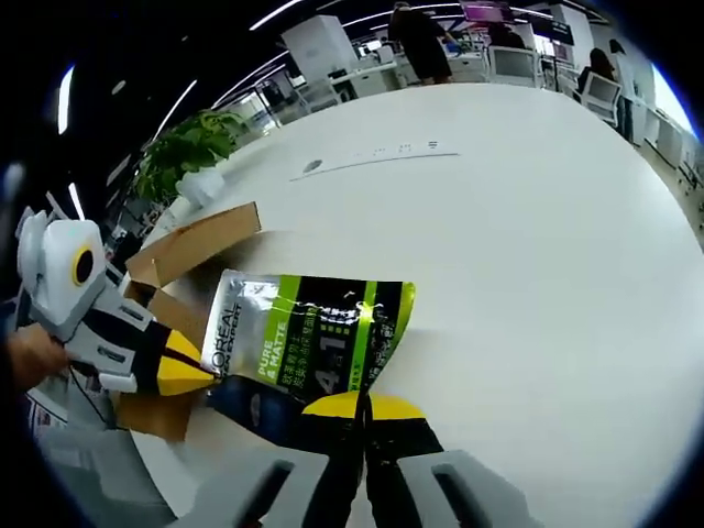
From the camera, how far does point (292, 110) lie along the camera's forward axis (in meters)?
3.76

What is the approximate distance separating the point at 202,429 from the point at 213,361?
107 millimetres

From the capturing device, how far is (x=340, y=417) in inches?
3.22

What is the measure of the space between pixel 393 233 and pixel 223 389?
0.20 m

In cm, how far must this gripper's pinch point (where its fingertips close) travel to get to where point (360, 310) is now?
4.2

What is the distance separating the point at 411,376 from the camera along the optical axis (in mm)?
140

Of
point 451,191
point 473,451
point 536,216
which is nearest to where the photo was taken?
point 473,451

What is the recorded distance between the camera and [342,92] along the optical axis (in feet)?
7.79

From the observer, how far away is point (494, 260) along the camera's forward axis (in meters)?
0.16

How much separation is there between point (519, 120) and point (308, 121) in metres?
0.74

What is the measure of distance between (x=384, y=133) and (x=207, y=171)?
0.54 metres

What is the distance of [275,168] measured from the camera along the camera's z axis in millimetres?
477

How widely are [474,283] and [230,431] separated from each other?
0.24 metres

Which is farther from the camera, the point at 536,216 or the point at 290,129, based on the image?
the point at 290,129

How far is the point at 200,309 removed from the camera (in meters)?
0.27

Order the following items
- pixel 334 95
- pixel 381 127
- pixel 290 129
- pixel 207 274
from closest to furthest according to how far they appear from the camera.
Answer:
pixel 207 274 → pixel 381 127 → pixel 290 129 → pixel 334 95

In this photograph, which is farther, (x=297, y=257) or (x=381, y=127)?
(x=381, y=127)

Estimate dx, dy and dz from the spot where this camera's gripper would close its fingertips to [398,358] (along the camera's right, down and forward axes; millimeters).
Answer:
(14, -5, 23)

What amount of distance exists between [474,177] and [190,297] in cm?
43.7

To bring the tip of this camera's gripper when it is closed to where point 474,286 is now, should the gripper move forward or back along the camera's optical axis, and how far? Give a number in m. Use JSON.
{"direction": "forward", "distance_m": 0.030}

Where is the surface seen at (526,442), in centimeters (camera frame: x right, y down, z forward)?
(9.8, 9.5, 8.7)

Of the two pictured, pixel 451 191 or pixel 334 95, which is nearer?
pixel 451 191

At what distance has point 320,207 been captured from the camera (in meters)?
0.29

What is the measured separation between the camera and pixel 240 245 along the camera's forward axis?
31.9cm

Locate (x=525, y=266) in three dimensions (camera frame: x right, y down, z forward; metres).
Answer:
(0.128, -0.013, 0.149)

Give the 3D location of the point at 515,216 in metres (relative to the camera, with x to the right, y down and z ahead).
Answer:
(0.143, -0.063, 0.176)

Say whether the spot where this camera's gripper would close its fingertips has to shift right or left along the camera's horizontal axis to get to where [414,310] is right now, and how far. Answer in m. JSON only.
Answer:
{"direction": "right", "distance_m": 0.027}
